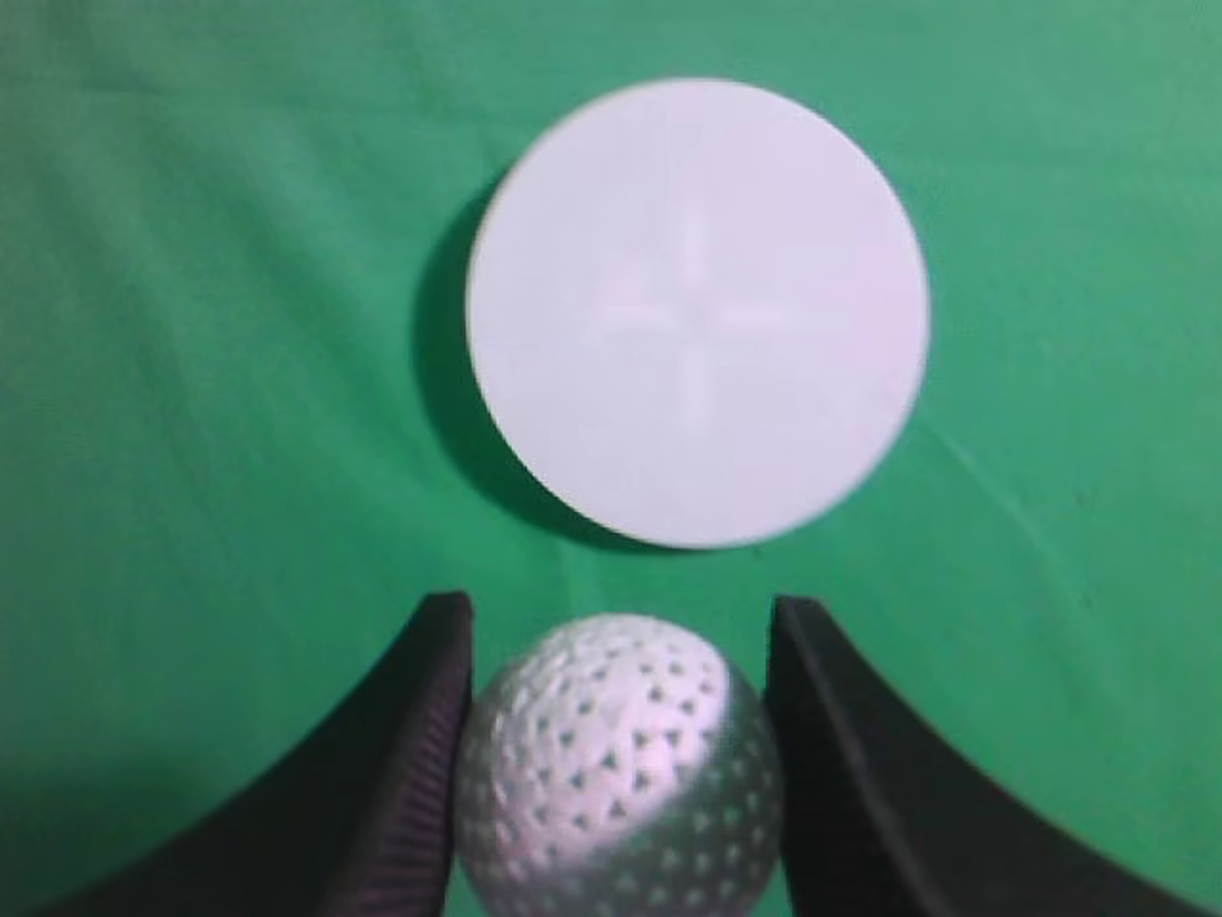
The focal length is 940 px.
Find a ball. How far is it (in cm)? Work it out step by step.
Location: (615, 765)
Endpoints: (461, 765), (778, 765)
Apparent size = 778 - 461 = 317 px
Actual size ≈ 3.4 cm
Distance from the camera = focal length * actual size / apparent size = 940 * 3.4 / 317 = 10.1 cm
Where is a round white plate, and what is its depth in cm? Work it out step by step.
Location: (699, 310)
Endpoints: (697, 79), (697, 547)
Apparent size = 547 - 79 = 468 px
Actual size ≈ 12.3 cm
Distance from the camera = focal length * actual size / apparent size = 940 * 12.3 / 468 = 24.7 cm
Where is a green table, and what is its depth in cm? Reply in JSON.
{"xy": [172, 383], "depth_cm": 28.5}
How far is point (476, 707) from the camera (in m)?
0.105
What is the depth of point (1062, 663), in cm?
23.7
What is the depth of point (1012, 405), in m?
0.241
